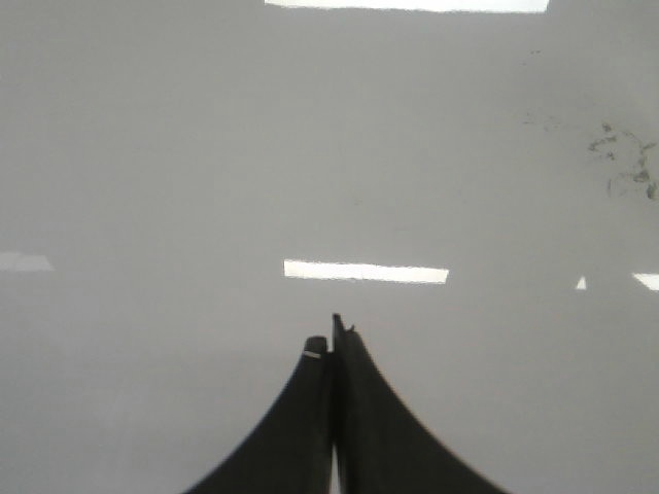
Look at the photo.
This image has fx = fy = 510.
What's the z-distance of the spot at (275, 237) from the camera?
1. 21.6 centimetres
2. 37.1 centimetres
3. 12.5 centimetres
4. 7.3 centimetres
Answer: 2
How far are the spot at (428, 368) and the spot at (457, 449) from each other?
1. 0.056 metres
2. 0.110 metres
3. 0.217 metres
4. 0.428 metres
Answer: 1
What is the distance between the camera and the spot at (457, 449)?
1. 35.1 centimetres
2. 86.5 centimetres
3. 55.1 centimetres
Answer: 1
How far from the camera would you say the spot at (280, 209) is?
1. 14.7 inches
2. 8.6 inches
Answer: 1
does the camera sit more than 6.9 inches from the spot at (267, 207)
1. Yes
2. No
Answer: 1
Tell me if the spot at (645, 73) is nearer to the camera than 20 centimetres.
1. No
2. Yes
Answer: 1
